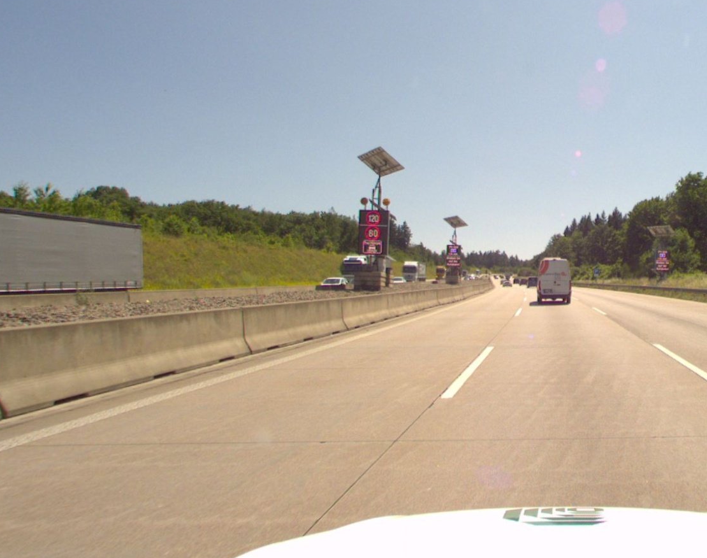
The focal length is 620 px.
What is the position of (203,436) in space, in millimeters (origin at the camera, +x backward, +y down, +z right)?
(-6999, 1563, -1372)

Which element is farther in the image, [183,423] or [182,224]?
[182,224]

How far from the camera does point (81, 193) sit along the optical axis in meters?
60.5

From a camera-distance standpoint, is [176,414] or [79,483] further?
[176,414]

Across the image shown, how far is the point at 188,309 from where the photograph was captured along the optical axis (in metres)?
15.0

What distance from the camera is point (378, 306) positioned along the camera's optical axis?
24.4 metres

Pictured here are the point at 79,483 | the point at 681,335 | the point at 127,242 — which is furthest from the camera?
the point at 127,242

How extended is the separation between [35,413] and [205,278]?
56.4 m

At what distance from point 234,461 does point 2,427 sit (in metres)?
3.58

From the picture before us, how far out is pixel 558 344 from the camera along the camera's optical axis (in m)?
13.6

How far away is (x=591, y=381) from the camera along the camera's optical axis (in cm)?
842

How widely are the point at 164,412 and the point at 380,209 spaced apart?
74.8ft

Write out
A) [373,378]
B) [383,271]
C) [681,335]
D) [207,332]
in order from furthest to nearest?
[383,271] > [681,335] > [207,332] > [373,378]

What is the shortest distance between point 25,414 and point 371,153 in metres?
22.8

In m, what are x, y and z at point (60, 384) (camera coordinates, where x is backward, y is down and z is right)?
(-9.73, 1.37, -3.59)

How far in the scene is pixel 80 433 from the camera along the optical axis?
775 centimetres

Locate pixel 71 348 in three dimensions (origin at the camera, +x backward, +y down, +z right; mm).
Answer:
(-10018, 933, -3564)

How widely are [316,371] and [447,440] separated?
5.71 metres

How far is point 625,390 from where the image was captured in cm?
766

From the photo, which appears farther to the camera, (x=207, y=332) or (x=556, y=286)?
(x=556, y=286)

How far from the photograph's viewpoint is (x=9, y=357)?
9.08 meters

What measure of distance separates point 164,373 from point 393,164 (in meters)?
19.9

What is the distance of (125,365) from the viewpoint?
1101cm
